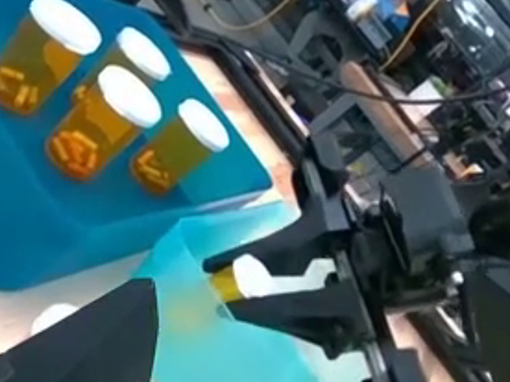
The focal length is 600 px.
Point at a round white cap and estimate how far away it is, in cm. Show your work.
Position in the image: (202, 120)
Edge pixels: (182, 103), (226, 146)
Size in pixels = √((226 - 182)² + (146 - 103)²) = 62 px
Real size ≈ 4.5 cm
Depth = focal length · real size / size in pixels = 600 · 4.5 / 62 = 43.5 cm
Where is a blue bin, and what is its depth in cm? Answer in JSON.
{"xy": [37, 226], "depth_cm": 26.5}
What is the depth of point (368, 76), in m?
1.995
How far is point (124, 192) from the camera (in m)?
0.435
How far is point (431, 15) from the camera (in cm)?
347.5
